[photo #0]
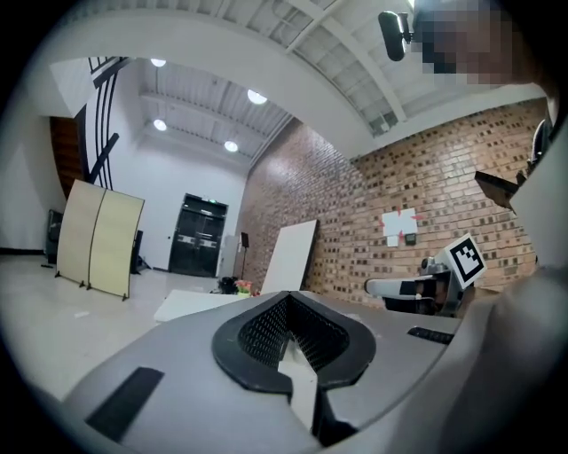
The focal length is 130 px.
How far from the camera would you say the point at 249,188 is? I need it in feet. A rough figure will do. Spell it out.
Eighteen feet.
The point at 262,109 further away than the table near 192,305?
Yes.
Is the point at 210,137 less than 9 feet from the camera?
No.
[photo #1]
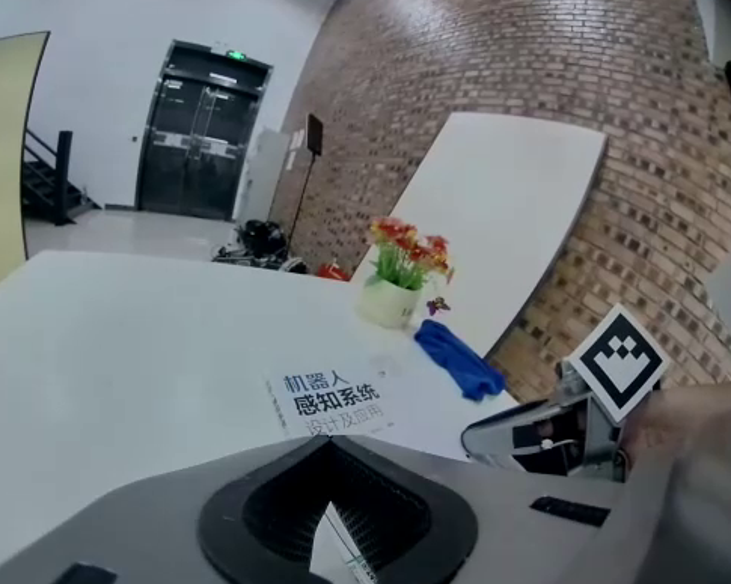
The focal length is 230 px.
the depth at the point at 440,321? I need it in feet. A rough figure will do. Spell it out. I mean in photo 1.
Three feet.
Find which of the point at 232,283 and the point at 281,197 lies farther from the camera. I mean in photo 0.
The point at 232,283.
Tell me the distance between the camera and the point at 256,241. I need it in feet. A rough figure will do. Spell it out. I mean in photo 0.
Eleven feet.
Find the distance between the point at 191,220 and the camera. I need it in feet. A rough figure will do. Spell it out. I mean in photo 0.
Sixteen feet.
